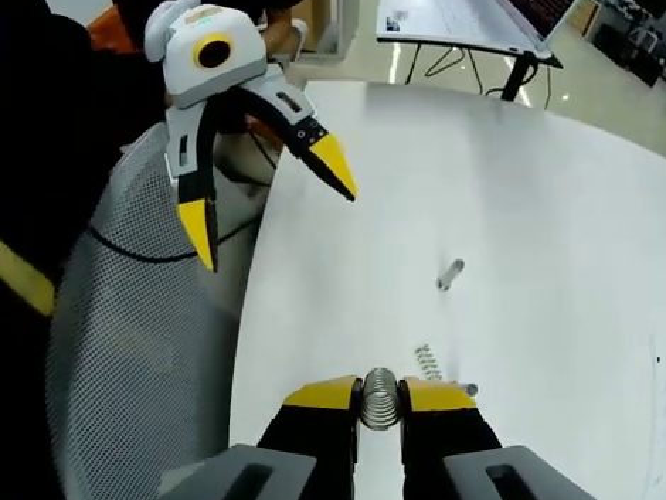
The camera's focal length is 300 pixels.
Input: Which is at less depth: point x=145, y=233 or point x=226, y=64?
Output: point x=226, y=64
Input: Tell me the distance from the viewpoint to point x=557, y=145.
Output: approximately 39.7 cm
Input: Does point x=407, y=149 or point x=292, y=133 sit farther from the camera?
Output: point x=407, y=149
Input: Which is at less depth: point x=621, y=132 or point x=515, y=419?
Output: point x=515, y=419
